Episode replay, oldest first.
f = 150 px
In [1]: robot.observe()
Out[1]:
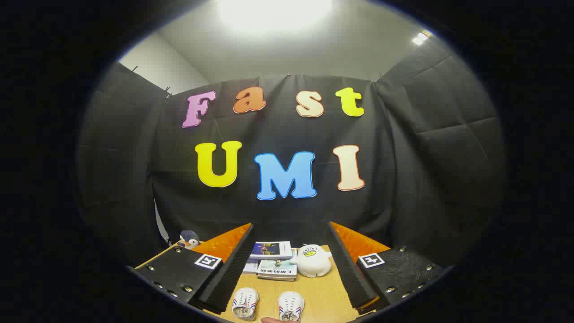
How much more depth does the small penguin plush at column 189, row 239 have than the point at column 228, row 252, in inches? How much farther the small penguin plush at column 189, row 239 is than the point at column 228, row 252 from the camera: 15.4 inches.
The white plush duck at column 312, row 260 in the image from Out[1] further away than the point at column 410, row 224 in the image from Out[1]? No
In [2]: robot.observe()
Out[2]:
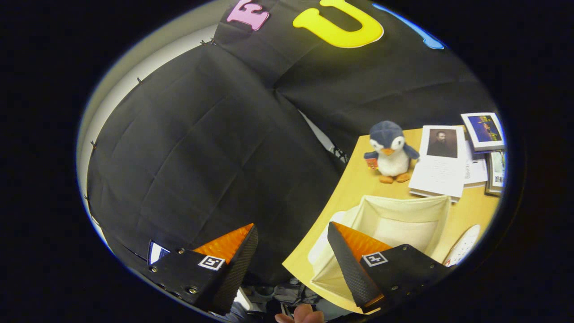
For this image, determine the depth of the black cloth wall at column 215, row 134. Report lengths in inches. The image puts the black cloth wall at column 215, row 134 at a depth of 28.1 inches.
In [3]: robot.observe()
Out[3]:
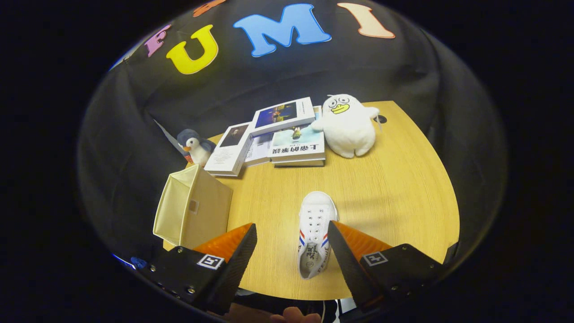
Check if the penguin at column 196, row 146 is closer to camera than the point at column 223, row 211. No
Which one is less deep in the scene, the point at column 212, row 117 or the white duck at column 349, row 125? Checking the point at column 212, row 117 against the white duck at column 349, row 125, the one with less depth is the white duck at column 349, row 125.
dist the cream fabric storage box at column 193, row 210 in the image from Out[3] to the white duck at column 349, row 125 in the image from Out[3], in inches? Taking depth into account, the cream fabric storage box at column 193, row 210 in the image from Out[3] and the white duck at column 349, row 125 in the image from Out[3] are 18.3 inches apart.
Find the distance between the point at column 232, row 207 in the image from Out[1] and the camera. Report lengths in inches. As far as I can tell, the point at column 232, row 207 in the image from Out[1] is 32.5 inches from the camera.
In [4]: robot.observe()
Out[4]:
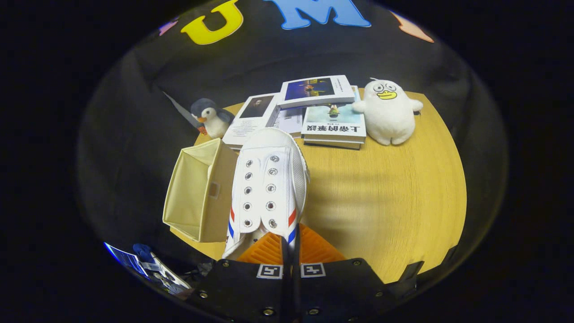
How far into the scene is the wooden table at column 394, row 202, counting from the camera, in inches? Seen from the camera, the wooden table at column 394, row 202 lies at a depth of 11.1 inches.
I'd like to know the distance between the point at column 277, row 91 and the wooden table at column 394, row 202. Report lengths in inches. The estimated distance from the wooden table at column 394, row 202 to the point at column 277, row 91 is 27.6 inches.
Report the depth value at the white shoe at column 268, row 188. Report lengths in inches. Relative to the camera, the white shoe at column 268, row 188 sits at a depth of 5.3 inches.
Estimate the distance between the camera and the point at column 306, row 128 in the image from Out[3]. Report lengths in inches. The distance from the camera to the point at column 306, row 128 in the image from Out[3] is 17.7 inches.
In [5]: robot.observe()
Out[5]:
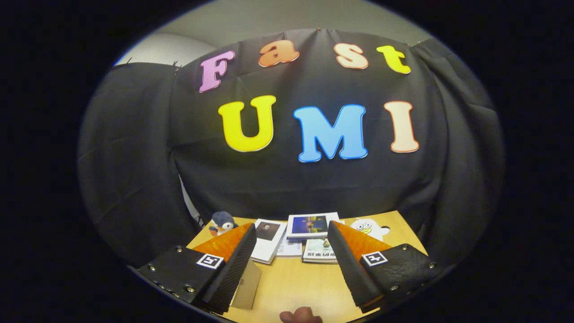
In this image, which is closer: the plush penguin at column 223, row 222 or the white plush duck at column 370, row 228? Out of the plush penguin at column 223, row 222 and the white plush duck at column 370, row 228, closest to the camera is the white plush duck.
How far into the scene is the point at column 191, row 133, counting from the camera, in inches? Seen from the camera, the point at column 191, row 133 lies at a depth of 31.4 inches.
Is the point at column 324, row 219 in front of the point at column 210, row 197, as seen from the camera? Yes
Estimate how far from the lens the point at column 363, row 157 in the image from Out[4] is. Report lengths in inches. Seen from the camera, the point at column 363, row 157 in the image from Out[4] lies at a depth of 14.3 inches.
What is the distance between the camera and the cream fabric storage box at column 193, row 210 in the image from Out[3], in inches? The cream fabric storage box at column 193, row 210 in the image from Out[3] sits 11.5 inches from the camera.
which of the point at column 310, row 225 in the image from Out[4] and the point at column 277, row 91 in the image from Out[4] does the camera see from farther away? Of the point at column 310, row 225 in the image from Out[4] and the point at column 277, row 91 in the image from Out[4], the one farther from the camera is the point at column 277, row 91 in the image from Out[4].
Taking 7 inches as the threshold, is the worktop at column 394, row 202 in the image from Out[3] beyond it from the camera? Yes
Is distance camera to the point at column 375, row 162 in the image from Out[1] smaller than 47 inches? Yes
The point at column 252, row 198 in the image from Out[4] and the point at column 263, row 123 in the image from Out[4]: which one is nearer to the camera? Measured from the camera, the closer of the point at column 252, row 198 in the image from Out[4] and the point at column 263, row 123 in the image from Out[4] is the point at column 252, row 198 in the image from Out[4].
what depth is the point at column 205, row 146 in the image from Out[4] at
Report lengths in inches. As far as I can tell, the point at column 205, row 146 in the image from Out[4] is 12.5 inches from the camera.
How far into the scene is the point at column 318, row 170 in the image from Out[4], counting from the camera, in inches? The point at column 318, row 170 in the image from Out[4] lies at roughly 15.1 inches from the camera.
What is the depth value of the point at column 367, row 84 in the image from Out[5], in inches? The depth of the point at column 367, row 84 in the image from Out[5] is 22.2 inches.
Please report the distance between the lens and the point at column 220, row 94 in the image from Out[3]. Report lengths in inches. Along the camera's viewing axis, the point at column 220, row 94 in the image from Out[3] is 23.9 inches out.
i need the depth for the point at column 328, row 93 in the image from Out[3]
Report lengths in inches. Looking through the camera, the point at column 328, row 93 in the image from Out[3] is about 22.8 inches away.
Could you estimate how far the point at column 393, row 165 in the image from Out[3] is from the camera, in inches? The image puts the point at column 393, row 165 in the image from Out[3] at a depth of 14.2 inches.
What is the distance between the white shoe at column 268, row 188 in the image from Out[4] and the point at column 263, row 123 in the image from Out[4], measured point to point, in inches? From the white shoe at column 268, row 188 in the image from Out[4] to the point at column 263, row 123 in the image from Out[4] it is 14.0 inches.
